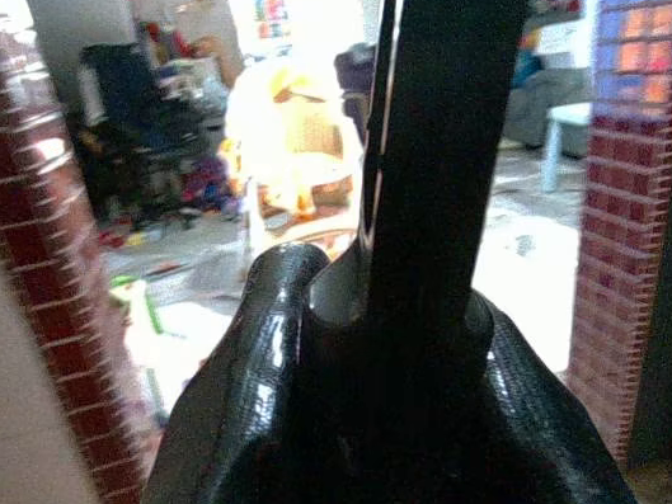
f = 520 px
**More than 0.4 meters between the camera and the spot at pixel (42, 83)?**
Yes

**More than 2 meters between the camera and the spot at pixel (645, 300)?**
No

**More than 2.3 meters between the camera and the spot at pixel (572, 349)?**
No

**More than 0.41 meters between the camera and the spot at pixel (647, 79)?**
Yes

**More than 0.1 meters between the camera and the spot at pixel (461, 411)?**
No

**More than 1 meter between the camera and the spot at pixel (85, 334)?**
No

